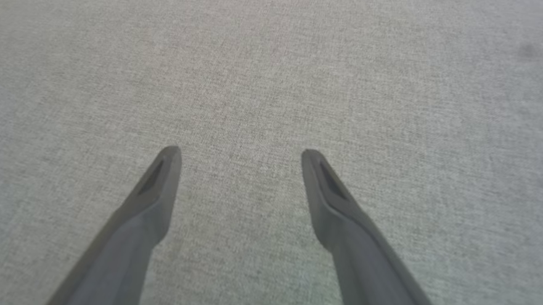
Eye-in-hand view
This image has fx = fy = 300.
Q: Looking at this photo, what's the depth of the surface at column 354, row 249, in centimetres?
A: ~7.7 cm
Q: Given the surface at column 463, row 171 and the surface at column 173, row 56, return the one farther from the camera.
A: The surface at column 173, row 56
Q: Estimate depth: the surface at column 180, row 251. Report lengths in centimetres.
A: ~11.8 cm
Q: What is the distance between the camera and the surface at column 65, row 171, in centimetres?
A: ~13.3 cm
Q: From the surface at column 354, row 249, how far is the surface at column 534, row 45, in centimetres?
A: ~20.8 cm
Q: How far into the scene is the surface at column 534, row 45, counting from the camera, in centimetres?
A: ~19.9 cm
